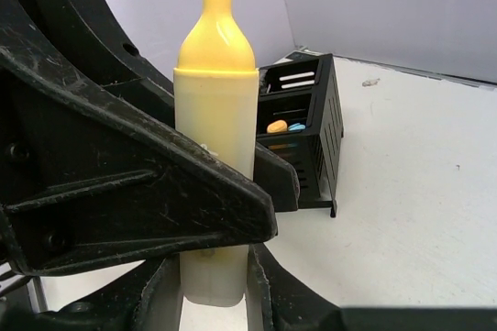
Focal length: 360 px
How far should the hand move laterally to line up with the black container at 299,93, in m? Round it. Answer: right: 0.09
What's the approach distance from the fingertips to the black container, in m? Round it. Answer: 0.30
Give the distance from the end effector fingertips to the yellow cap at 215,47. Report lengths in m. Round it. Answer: 0.08
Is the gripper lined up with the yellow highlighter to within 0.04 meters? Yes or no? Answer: No
